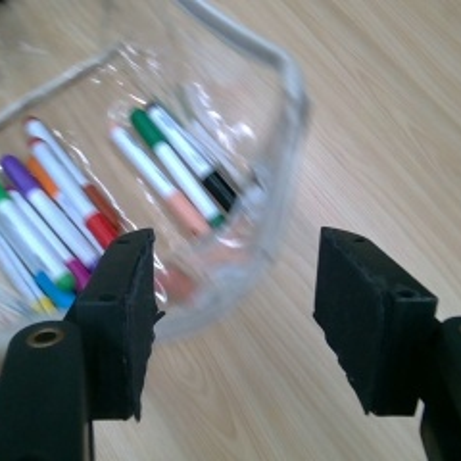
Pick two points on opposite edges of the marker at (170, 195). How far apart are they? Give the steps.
Physical span ≈ 12.2 cm
Endpoints: (114, 127), (202, 233)
Span in pixels = √((202 − 114)² + (233 − 127)²) = 138 px
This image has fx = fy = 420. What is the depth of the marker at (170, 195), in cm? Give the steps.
Distance = focal length × physical span / span in pixels = 420 × 12.2 / 138 = 37.1 cm
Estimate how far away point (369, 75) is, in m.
0.41
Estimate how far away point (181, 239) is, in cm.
35.0
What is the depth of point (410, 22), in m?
0.44
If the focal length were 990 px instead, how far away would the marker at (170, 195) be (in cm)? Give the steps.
Distance = focal length × physical span / span in pixels = 990 × 12.2 / 138 = 87.5 cm
